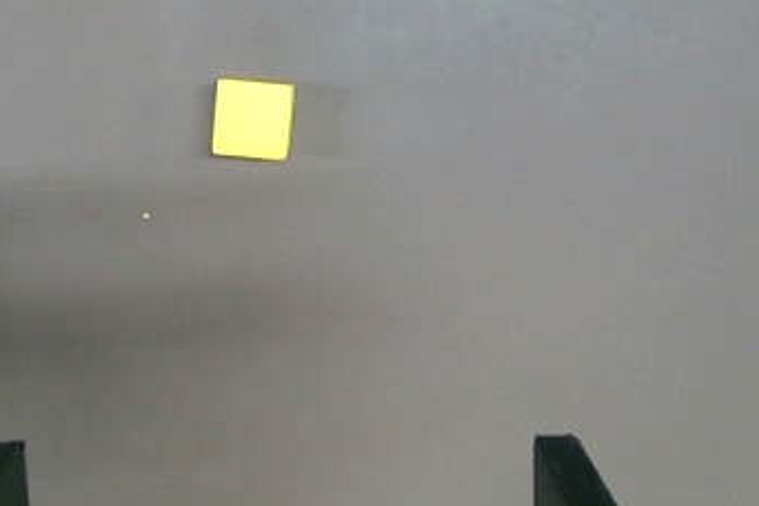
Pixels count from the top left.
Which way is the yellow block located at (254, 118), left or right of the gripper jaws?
Left.
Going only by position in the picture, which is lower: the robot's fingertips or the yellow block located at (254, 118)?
The robot's fingertips.
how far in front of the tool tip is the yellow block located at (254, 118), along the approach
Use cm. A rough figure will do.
Around 39 cm.
